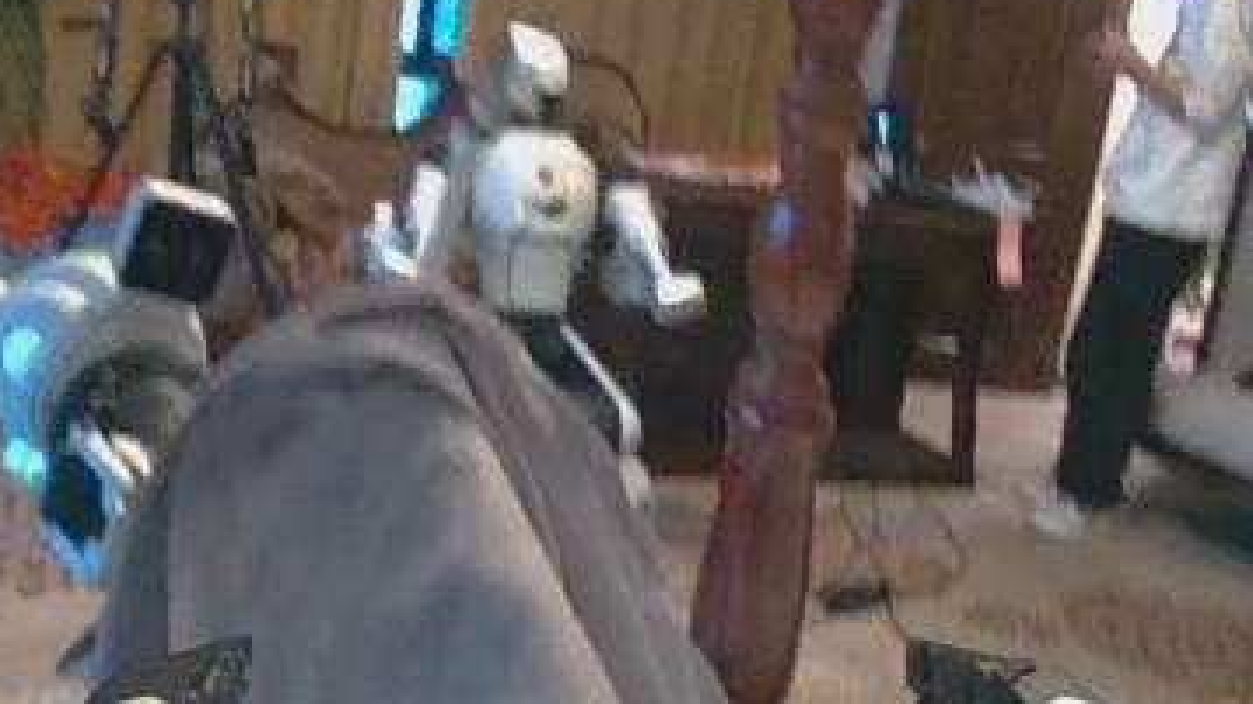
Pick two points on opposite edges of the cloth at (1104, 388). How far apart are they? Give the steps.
Actual span ≈ 77.8 cm
Opposite edges: (1068, 497), (1156, 235)
Span in pixels = √((1156 − 1068)² + (497 − 235)²) = 276 px
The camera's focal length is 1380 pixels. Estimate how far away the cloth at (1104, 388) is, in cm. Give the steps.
Distance = focal length × actual span ÷ span in pixels = 1380 × 77.8 ÷ 276 = 389.0 cm
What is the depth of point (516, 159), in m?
2.98
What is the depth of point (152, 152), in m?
4.39
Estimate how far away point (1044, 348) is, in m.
5.33
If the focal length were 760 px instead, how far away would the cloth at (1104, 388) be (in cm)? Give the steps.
Distance = focal length × actual span ÷ span in pixels = 760 × 77.8 ÷ 276 = 214.2 cm
